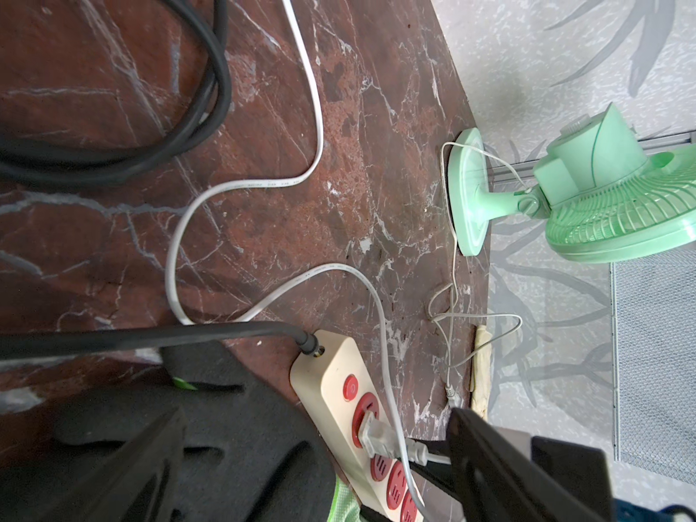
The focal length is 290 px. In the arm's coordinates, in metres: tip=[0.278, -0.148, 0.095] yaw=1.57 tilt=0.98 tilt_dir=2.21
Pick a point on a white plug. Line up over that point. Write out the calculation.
White plug: pixel (374, 436)
Where the gripper would land: (199, 376)
Offset right in the picture ≈ 0.119 m
Offset up in the picture ≈ -0.064 m
Picture right, in the arm's axes = (cos(yaw), sin(yaw)) = (cos(1.57), sin(1.57)) = (0.001, 1.000)
Picture up, in the arm's axes = (-sin(yaw), cos(yaw)) = (-1.000, 0.001)
Move = offset right × picture right + offset up × picture up = 0.119 × (0.001, 1.000) + (-0.064) × (-1.000, 0.001) = (0.064, 0.119) m
New position = tip + move = (0.278, -0.148) + (0.064, 0.119) = (0.342, -0.029) m
Distance to move = √(0.064² + 0.119²) = 0.135 m
Lined up already (within 0.02 m)? 0.135 ≥ 0.02, so no
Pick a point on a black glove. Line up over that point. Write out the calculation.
Black glove: pixel (216, 442)
Where the gripper would land: (199, 376)
Offset right in the picture ≈ 0.005 m
Offset up in the picture ≈ -0.030 m
Picture right, in the arm's axes = (cos(yaw), sin(yaw)) = (cos(1.57), sin(1.57)) = (0.001, 1.000)
Picture up, in the arm's axes = (-sin(yaw), cos(yaw)) = (-1.000, 0.001)
Move = offset right × picture right + offset up × picture up = 0.005 × (0.001, 1.000) + (-0.030) × (-1.000, 0.001) = (0.030, 0.005) m
New position = tip + move = (0.278, -0.148) + (0.030, 0.005) = (0.308, -0.143) m
Distance to move = √(0.030² + 0.005²) = 0.030 m
Lined up already (within 0.02 m)? 0.030 ≥ 0.02, so no
